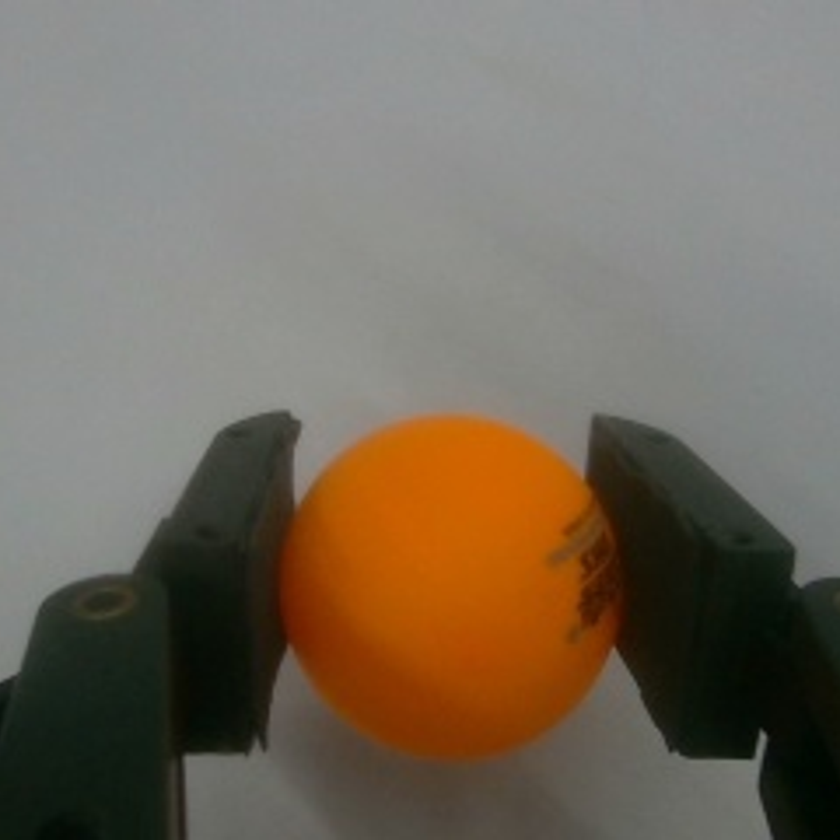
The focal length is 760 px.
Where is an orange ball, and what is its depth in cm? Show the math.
Pixel: (449, 554)
Opposite edges: (449, 418), (449, 757)
Apparent size = 757 - 418 = 339 px
Real size ≈ 3.5 cm
Depth = focal length · real size / apparent size = 760 · 3.5 / 339 = 7.8 cm
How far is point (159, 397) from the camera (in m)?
0.150
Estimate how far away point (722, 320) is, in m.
0.156
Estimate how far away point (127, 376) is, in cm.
15.2
